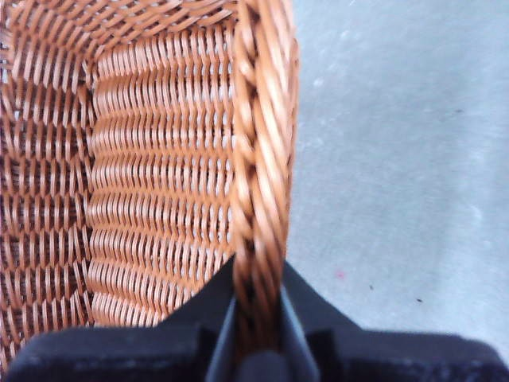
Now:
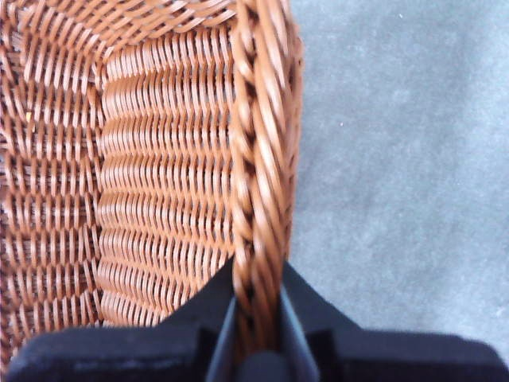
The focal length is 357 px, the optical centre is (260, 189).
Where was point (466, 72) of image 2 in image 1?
[302, 189]
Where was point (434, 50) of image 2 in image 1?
hidden
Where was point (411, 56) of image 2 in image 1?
hidden
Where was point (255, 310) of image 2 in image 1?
moved
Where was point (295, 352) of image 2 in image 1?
on the gripper
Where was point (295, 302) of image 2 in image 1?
on the gripper
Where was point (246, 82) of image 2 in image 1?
moved
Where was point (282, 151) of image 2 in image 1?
moved
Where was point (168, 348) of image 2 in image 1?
on the gripper
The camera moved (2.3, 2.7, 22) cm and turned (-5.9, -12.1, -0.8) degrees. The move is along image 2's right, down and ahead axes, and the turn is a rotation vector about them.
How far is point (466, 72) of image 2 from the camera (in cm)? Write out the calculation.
Match in image 1: (302, 189)
Lens distortion: small
Corrected for the turn = (302, 189) rotated by (5.9, 12.1, 0.8) degrees = (382, 152)
Shift in x = 382 - 466 = -84 px
Pixels from centre = 382 - 260 = 122 px
Depth = (focal length * move right - pixels from centre * move ahead) / shift = (357 * 2.3 - 122 * 22) / (-84) = (821.1 - 2684) / (-84) = -1862.9 / (-84) = 22.2 cm
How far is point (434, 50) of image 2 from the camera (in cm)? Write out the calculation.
Match in image 1: hidden, so can't triangulate
Depth ≈ 23.5 cm
